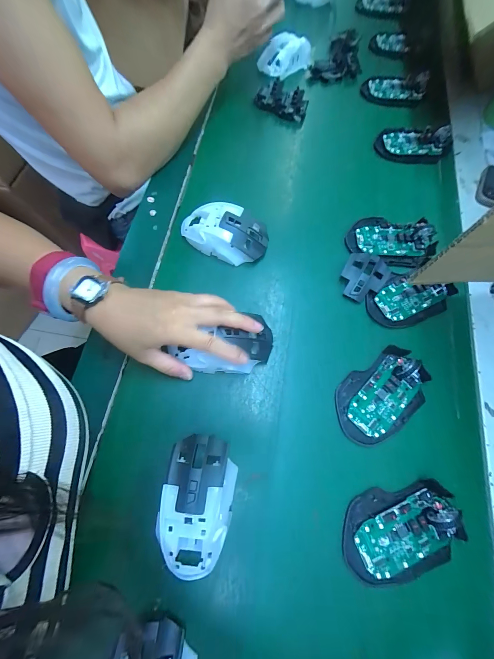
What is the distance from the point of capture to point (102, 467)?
0.926 ft

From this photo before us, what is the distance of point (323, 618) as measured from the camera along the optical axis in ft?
0.837

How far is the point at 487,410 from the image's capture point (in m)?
0.298

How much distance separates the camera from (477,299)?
1.116 ft

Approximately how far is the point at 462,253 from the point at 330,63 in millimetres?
459

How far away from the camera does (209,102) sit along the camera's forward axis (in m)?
0.408

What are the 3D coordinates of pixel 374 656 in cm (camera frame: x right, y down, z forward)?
(12.0, 30.8, 25.0)

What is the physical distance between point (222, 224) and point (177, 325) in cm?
15.0

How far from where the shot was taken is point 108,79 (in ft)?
1.427

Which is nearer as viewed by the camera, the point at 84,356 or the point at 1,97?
the point at 84,356

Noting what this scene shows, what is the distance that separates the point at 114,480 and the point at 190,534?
0.350 feet

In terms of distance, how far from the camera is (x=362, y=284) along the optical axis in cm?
33.1

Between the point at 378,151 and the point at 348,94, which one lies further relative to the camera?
the point at 348,94

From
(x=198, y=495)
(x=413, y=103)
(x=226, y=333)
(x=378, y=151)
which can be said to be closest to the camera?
(x=198, y=495)

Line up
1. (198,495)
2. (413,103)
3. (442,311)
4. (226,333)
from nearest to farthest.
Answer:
(198,495) → (226,333) → (442,311) → (413,103)

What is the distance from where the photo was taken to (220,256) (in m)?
0.349

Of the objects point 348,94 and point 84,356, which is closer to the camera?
point 84,356

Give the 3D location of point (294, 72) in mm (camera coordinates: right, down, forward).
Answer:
(85, -456, 470)

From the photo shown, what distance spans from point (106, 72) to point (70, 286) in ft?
1.396

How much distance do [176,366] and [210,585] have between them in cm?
20.7

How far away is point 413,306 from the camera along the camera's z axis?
0.331 metres

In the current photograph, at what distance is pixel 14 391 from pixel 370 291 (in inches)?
14.24

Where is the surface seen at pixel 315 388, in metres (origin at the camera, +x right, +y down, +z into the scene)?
(0.077, 0.067, 0.300)
